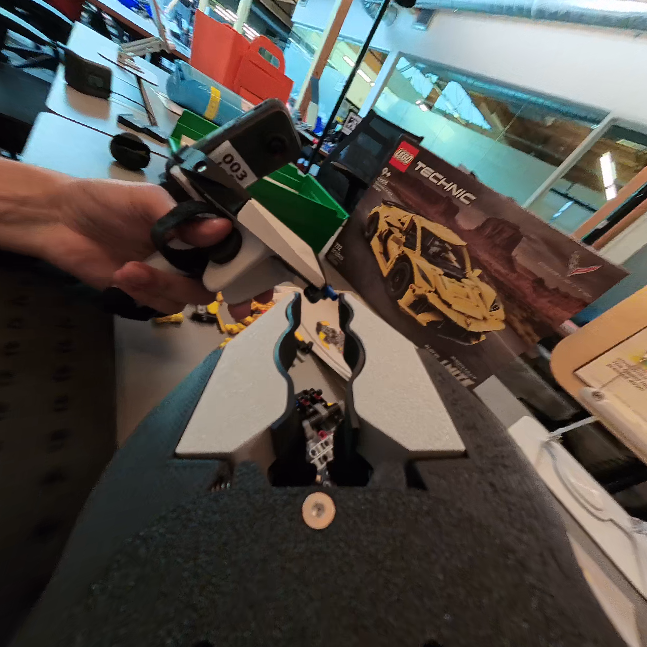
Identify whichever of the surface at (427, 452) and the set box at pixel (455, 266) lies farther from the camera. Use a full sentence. In this photo, of the surface at (427, 452) and the set box at pixel (455, 266), the more distant one is the set box at pixel (455, 266).
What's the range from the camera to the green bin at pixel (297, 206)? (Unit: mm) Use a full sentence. The range from the camera to the green bin at pixel (297, 206) is 476 mm.
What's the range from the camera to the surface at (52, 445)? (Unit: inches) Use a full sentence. Along the camera's viewing axis, the surface at (52, 445) is 5.6 in out.
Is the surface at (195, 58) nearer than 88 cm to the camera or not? no
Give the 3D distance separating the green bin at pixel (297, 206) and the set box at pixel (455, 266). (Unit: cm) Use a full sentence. The vector from the green bin at pixel (297, 206) to the set box at pixel (455, 266) has a length of 28.4 cm.
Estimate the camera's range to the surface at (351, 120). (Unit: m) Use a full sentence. The estimated depth of the surface at (351, 120) from the camera is 3.079 m.
